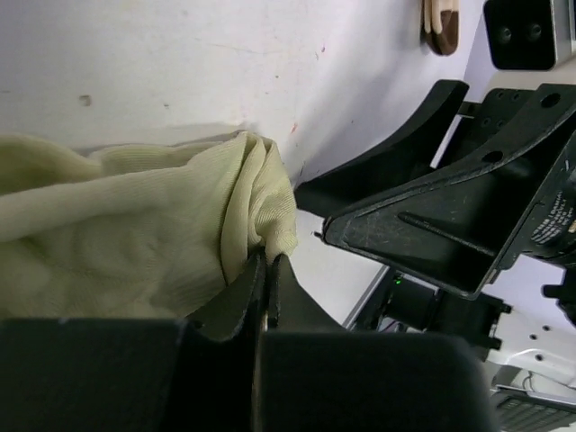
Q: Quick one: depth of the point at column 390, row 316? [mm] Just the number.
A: 499
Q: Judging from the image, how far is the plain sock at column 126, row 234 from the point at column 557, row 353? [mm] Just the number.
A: 467
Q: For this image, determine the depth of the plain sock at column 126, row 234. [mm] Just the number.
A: 104
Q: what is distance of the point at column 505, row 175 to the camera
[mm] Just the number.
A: 155
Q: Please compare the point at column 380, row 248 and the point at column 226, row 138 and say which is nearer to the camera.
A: point at column 226, row 138
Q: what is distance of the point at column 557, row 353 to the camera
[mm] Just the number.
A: 383
